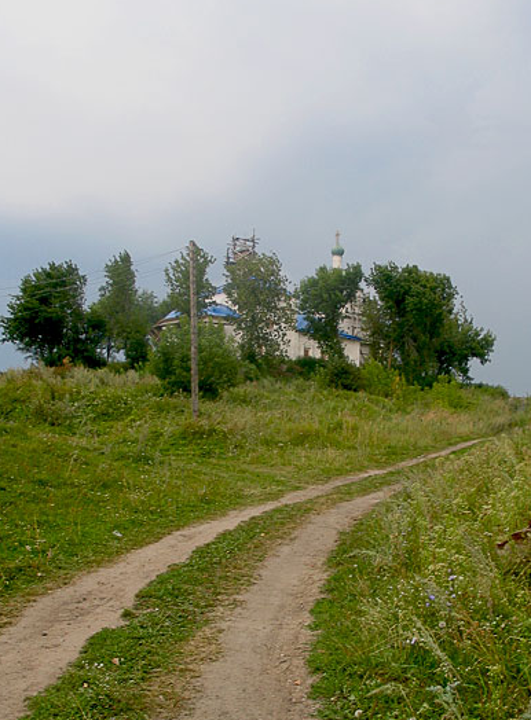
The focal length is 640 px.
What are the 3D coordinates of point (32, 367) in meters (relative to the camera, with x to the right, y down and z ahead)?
(-11.31, 0.39, 31.32)

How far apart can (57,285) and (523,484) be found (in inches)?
1753

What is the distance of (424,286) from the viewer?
183 feet

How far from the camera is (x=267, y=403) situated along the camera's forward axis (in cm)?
3129

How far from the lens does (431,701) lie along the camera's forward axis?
4.01m

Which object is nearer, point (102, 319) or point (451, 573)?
point (451, 573)

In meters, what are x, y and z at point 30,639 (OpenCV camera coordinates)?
(-2.01, 2.41, 5.44)

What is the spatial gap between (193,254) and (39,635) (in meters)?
19.3

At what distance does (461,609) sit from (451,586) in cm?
39

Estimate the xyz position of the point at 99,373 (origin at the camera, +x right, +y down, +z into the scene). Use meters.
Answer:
(-8.59, 0.69, 33.37)

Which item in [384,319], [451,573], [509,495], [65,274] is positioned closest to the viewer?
[451,573]

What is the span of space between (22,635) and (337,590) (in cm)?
306

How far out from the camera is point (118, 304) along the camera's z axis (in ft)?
183

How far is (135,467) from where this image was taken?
14.6m

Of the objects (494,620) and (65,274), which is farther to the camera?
(65,274)

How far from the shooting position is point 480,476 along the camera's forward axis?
33.1 ft

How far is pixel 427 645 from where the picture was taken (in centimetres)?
423

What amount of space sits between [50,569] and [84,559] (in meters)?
0.57

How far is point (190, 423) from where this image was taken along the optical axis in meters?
20.2

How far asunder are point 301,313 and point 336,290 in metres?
3.88

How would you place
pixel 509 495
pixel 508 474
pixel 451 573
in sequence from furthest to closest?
pixel 508 474 > pixel 509 495 > pixel 451 573

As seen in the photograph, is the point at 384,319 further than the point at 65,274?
Yes

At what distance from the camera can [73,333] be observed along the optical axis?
159 feet
